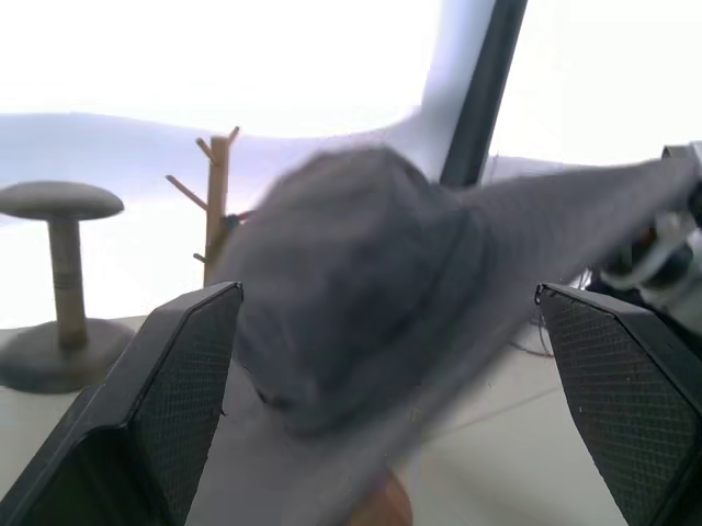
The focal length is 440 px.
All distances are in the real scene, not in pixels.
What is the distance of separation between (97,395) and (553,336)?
9.2 centimetres

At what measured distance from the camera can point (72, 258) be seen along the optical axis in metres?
0.461

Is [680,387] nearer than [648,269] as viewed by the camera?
Yes

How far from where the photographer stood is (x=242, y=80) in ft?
2.202

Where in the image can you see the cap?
[362, 296]

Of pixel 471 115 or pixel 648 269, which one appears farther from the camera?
pixel 471 115

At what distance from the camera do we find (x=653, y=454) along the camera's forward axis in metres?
0.066

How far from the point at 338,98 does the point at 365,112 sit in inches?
2.76

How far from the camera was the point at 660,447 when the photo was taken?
6.5cm

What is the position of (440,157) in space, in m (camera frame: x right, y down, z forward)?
(0.204, -0.240, 0.980)

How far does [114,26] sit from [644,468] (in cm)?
65.2

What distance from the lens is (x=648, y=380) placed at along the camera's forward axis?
6.7 centimetres

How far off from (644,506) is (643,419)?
14mm

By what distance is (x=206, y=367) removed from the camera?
0.084m

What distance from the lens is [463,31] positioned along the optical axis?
882mm

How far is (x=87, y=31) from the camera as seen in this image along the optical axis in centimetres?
51.1

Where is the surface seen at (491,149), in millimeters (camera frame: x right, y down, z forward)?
(333, -268, 1016)

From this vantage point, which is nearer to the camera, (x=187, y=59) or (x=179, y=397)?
(x=179, y=397)
